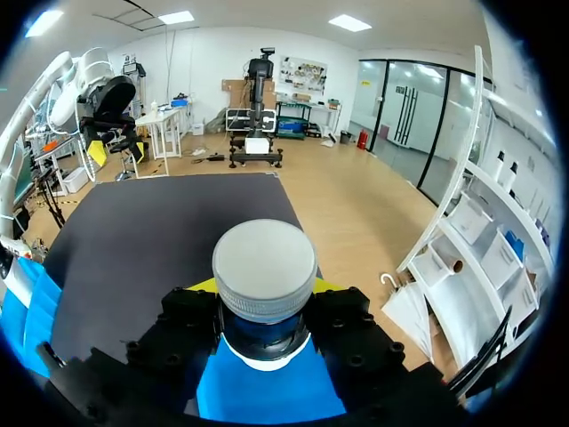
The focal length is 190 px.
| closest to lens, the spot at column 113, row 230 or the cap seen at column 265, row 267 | cap seen at column 265, row 267 |
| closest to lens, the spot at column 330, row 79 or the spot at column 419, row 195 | spot at column 419, row 195 |
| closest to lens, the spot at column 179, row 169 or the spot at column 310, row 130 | spot at column 179, row 169 |
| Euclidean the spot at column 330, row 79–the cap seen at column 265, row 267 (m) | 4.86 |
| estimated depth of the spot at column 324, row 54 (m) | 3.16 |
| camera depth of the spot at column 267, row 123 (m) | 3.12 |
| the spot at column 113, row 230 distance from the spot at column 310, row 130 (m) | 4.17 |
